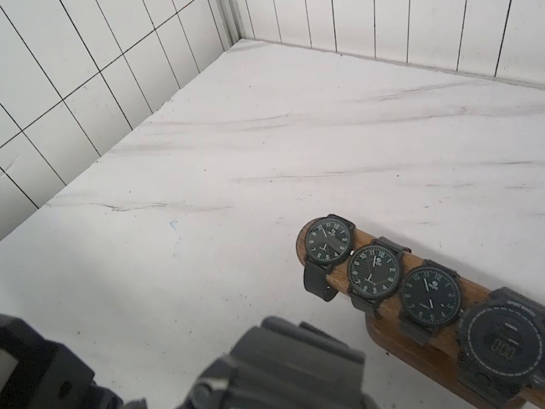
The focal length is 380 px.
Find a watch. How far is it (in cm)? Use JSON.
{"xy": [507, 358], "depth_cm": 23.4}
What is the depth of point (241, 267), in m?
0.443
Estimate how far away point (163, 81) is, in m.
0.768
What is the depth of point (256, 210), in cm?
49.3
